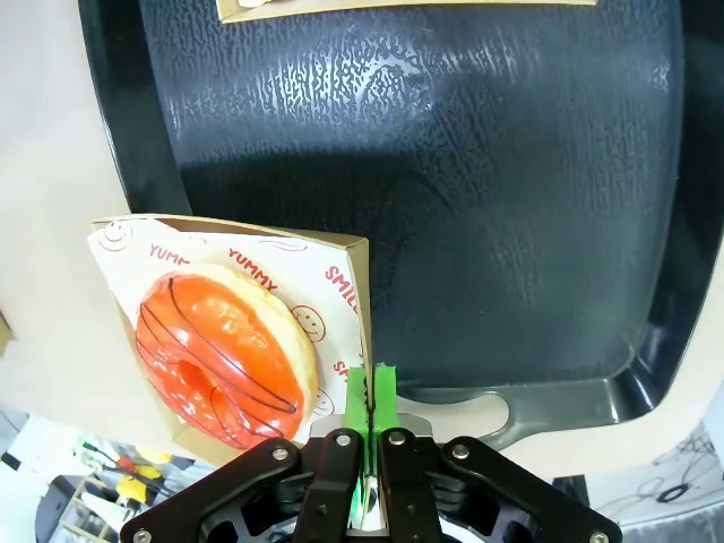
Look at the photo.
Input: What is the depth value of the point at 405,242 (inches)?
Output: 7.6 in
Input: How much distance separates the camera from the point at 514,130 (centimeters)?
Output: 15.7 cm
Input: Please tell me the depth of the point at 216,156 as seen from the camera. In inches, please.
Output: 7.2 in
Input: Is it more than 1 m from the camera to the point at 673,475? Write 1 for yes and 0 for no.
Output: 1
